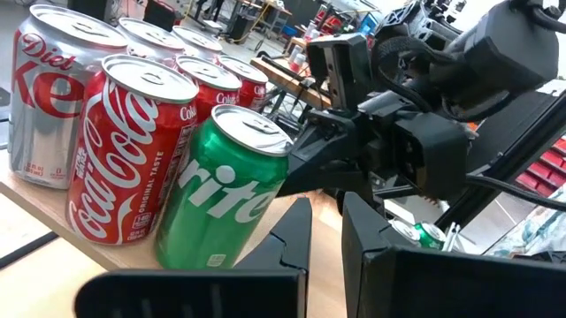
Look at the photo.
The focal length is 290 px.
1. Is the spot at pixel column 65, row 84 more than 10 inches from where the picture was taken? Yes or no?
no
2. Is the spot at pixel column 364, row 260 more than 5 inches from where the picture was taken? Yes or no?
no
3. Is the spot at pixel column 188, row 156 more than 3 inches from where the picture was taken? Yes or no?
yes
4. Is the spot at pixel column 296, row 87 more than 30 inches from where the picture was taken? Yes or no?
yes
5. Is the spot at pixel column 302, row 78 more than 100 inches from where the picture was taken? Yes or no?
no
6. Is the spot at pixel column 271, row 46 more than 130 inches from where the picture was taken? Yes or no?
yes
